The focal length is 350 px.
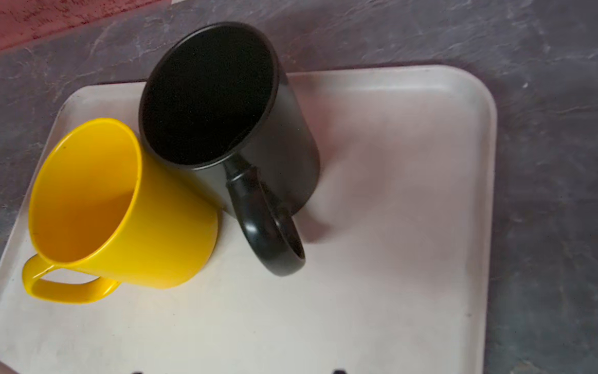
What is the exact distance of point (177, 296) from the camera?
0.240 m

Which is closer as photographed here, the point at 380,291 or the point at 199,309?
the point at 380,291

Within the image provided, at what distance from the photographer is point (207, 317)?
22.9 cm

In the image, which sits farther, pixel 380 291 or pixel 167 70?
pixel 380 291

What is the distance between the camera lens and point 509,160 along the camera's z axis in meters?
0.225

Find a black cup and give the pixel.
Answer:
(224, 111)

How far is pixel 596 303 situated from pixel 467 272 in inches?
2.05

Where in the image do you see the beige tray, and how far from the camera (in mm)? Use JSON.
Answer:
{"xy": [384, 218], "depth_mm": 226}

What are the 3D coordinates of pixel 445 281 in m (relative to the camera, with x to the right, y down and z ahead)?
(0.076, 0.048, 0.207)

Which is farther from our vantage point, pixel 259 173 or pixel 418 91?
pixel 418 91

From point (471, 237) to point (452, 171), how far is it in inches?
1.49

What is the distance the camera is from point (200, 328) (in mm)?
228

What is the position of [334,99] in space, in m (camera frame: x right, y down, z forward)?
(0.023, -0.059, 0.263)

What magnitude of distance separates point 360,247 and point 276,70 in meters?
0.115

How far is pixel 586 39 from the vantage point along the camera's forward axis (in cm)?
23.9

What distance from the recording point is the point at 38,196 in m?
0.178

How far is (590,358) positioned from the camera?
0.186 meters

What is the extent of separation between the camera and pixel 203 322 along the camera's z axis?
0.229m

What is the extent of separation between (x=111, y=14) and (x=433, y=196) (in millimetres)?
430

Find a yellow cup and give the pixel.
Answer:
[118,213]
